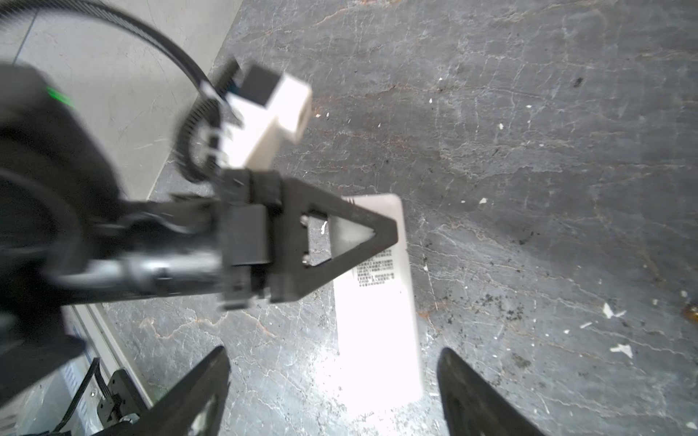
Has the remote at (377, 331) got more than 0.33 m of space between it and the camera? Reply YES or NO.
NO

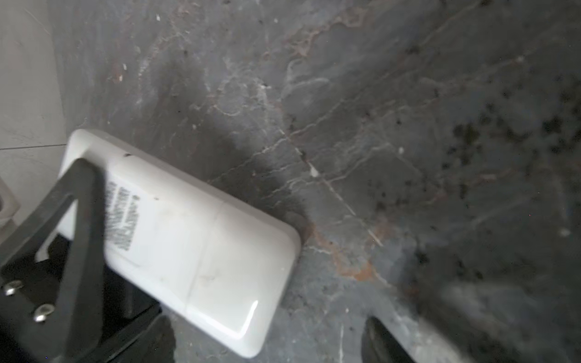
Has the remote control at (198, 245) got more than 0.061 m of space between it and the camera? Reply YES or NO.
YES

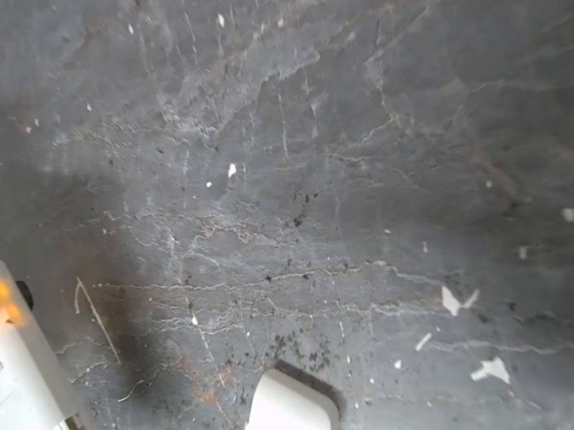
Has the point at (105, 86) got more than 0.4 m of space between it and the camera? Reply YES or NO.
NO

